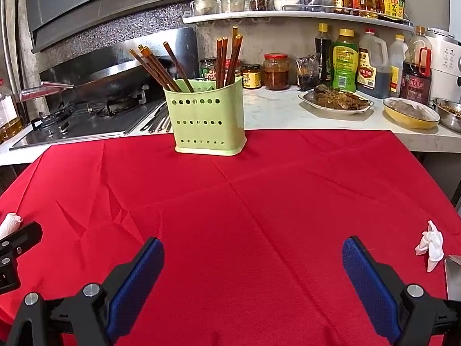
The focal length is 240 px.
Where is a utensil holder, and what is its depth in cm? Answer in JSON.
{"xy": [208, 115], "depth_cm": 42.2}
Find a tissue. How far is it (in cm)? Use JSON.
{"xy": [430, 245], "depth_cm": 22.5}
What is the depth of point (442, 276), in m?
0.208
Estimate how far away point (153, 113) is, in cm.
70.3
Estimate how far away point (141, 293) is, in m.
0.081
